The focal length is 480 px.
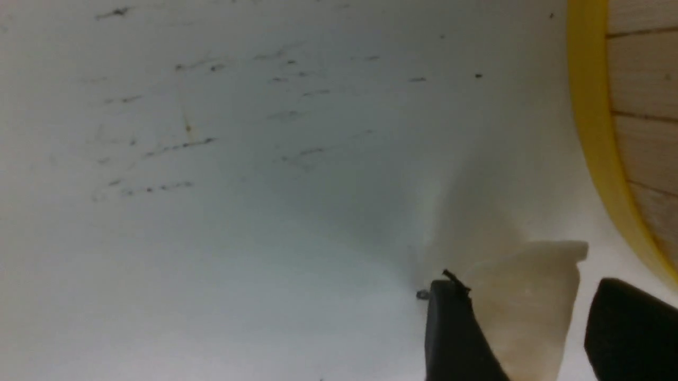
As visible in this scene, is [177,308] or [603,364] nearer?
[603,364]

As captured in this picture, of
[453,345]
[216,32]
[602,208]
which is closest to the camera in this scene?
[453,345]

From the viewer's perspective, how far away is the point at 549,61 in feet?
0.448

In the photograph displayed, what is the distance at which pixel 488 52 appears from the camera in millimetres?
135

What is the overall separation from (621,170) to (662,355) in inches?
2.11

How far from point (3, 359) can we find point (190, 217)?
0.071 meters

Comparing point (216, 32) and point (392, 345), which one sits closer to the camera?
point (216, 32)

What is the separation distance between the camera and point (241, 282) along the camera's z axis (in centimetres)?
14.3

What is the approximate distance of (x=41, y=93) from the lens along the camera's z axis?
0.126m

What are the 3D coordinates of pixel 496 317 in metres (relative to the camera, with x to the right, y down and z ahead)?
(0.048, 0.037, 0.148)

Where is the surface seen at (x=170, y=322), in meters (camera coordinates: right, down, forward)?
(-0.051, 0.038, 0.144)

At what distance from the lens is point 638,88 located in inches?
4.37

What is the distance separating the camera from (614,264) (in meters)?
0.152

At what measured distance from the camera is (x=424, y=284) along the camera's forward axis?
14.8 centimetres

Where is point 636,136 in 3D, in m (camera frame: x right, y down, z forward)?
(0.072, -0.015, 0.117)

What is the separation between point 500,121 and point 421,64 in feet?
0.094

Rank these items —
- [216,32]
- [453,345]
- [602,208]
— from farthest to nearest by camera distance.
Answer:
1. [602,208]
2. [216,32]
3. [453,345]

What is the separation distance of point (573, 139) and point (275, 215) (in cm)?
9.1

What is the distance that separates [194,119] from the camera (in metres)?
0.130

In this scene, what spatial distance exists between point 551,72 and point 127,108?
0.118 meters

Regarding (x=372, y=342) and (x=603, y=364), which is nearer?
(x=603, y=364)

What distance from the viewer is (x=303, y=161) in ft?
0.446

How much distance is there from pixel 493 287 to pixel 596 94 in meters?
0.062
